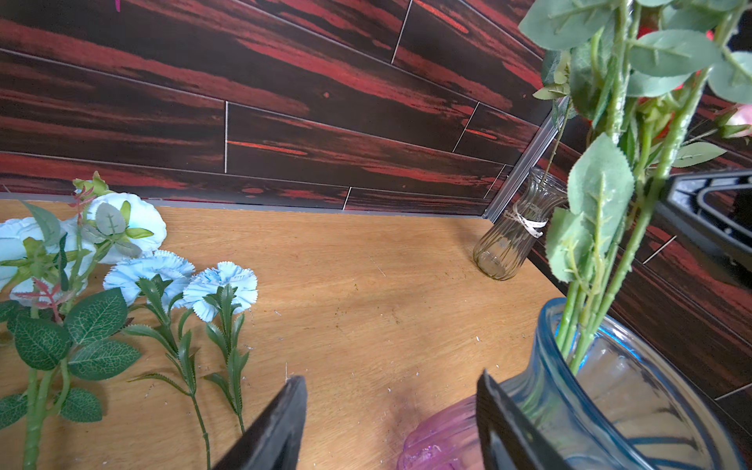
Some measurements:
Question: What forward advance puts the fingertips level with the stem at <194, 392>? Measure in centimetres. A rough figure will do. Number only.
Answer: 9

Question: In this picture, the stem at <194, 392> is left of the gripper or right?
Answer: left

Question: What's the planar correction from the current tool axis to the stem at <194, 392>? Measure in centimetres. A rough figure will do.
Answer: left 17 and down 13

